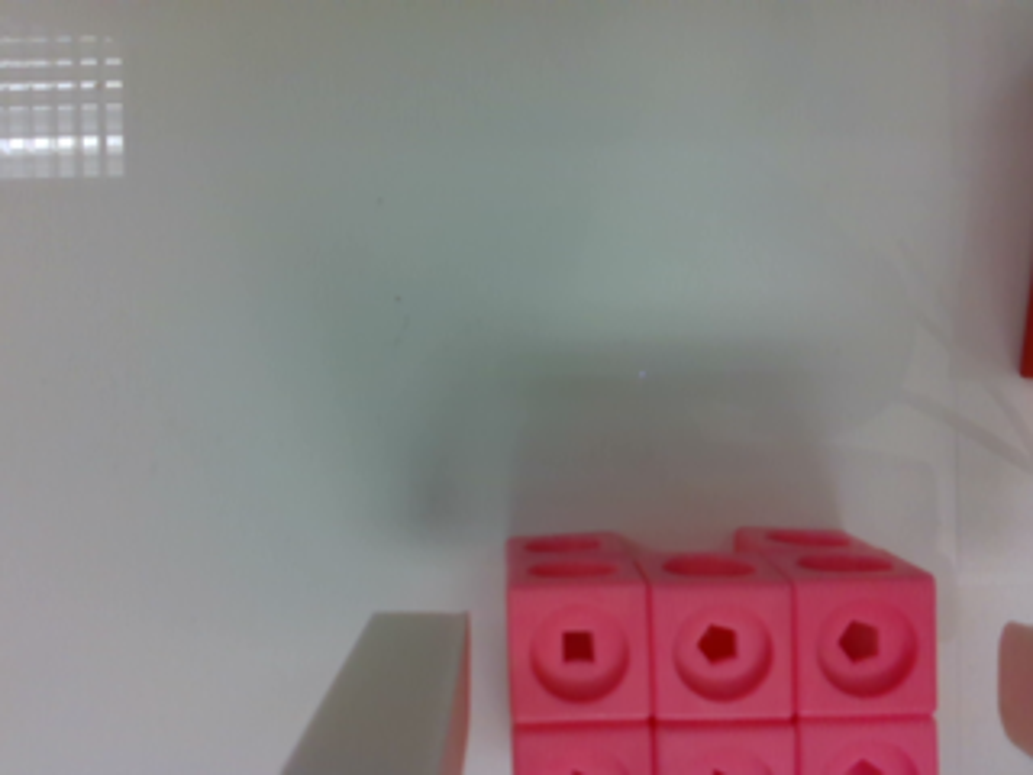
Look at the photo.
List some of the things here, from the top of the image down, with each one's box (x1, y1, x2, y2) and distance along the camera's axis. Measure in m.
1. pink plastic cube: [736, 526, 872, 555], 0.164 m
2. red object: [507, 526, 936, 775], 0.137 m
3. pink plastic cube: [507, 533, 629, 562], 0.167 m
4. pink plastic cube: [639, 552, 794, 720], 0.139 m
5. pink plastic cube: [768, 552, 936, 717], 0.139 m
6. pink plastic cube: [507, 559, 649, 723], 0.138 m

